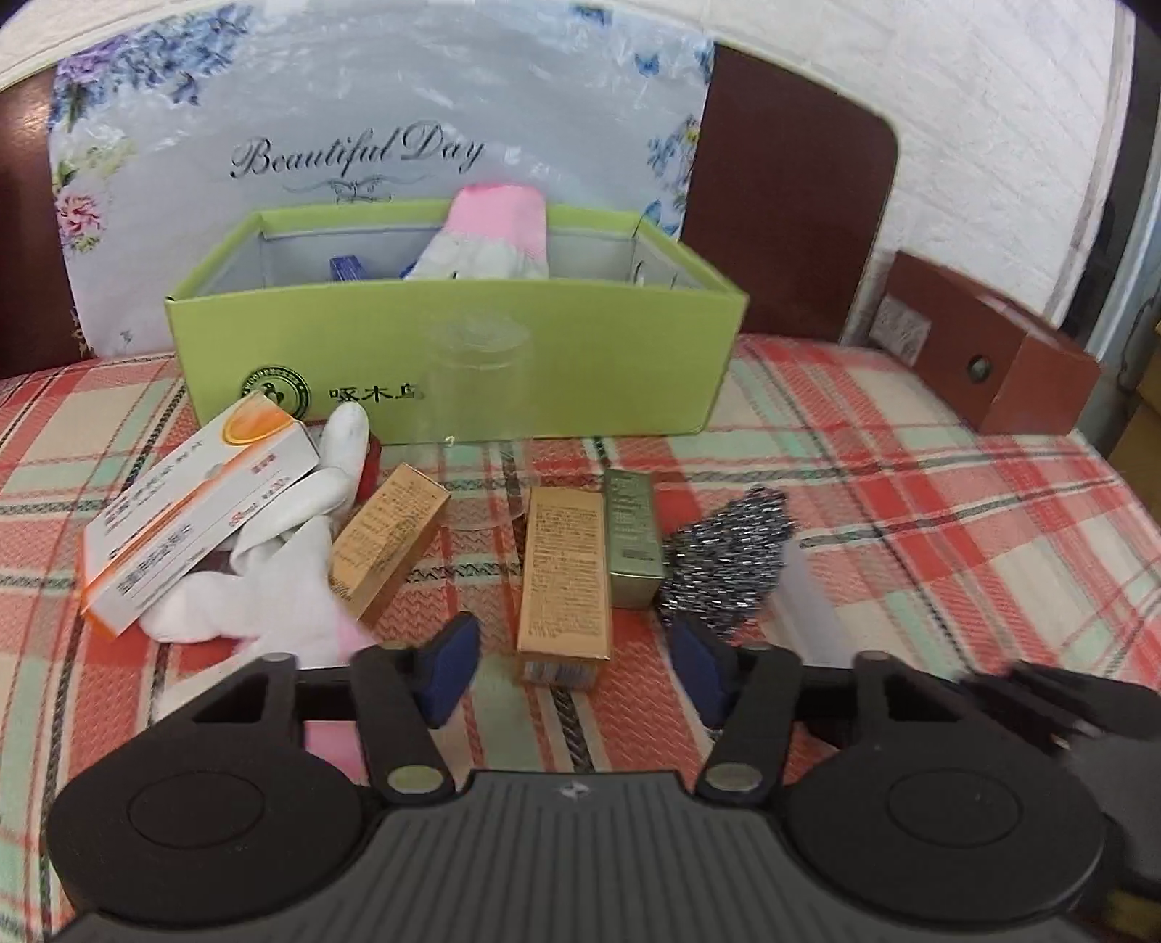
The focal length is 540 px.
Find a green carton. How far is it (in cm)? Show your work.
Location: (632, 537)
Opposite edges: (606, 540), (661, 536)
Size in the image = sqrt((661 - 606)^2 + (540 - 536)^2) = 55 px
True size ≈ 2.3 cm
Distance = focal length * true size / size in the image = 540 * 2.3 / 55 = 22.6 cm
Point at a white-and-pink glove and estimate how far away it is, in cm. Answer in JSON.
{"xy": [291, 559], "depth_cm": 15.7}
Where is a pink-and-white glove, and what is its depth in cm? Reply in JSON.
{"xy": [487, 233], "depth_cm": 29.8}
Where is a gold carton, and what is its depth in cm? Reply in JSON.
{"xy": [567, 581], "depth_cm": 19.0}
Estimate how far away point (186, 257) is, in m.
0.284
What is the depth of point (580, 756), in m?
0.164
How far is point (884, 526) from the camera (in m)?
0.282
